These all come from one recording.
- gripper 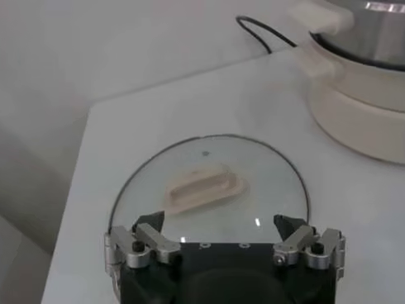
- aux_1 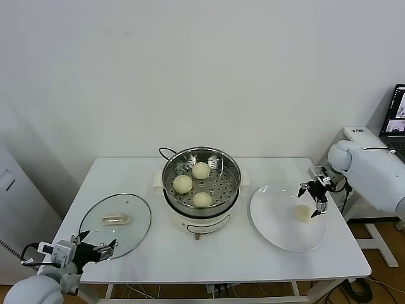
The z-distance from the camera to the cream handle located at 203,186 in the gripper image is 36.0 centimeters.
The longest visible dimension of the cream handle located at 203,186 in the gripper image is 10.1 centimeters.
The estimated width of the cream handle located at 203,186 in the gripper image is 4.5 centimeters.
